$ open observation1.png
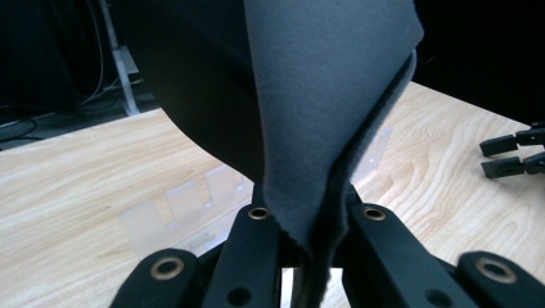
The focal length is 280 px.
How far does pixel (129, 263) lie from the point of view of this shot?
roughly 30.2cm
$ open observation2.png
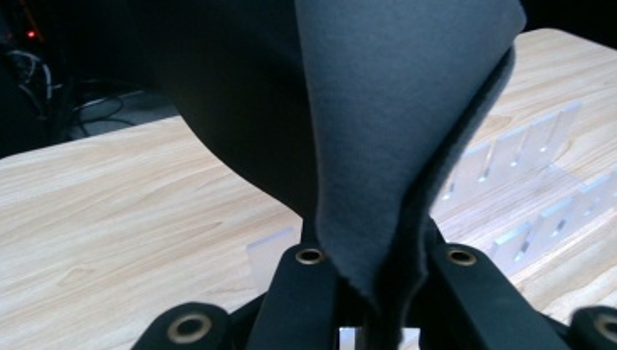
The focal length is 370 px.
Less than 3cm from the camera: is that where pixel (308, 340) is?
no
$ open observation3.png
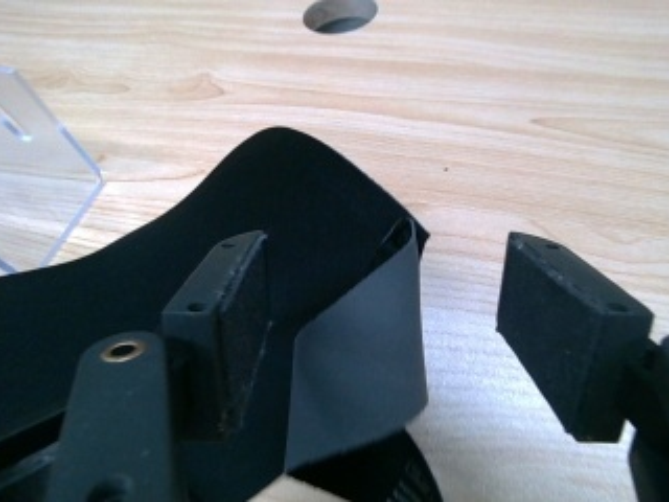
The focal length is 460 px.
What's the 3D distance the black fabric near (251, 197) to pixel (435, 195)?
roughly 8.5cm
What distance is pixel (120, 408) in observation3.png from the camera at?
roughly 5.6cm
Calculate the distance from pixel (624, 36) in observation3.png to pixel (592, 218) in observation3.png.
roughly 13.4cm
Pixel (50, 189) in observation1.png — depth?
roughly 33.6cm
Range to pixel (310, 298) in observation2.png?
roughly 6.4cm
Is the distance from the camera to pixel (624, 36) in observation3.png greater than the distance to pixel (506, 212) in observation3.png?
yes
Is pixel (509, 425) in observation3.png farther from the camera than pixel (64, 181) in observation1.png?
no
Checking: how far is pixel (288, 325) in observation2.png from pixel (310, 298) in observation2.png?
roughly 0.8cm
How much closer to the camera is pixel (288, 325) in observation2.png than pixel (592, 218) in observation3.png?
12.6cm
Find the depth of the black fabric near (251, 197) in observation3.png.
roughly 21.5cm
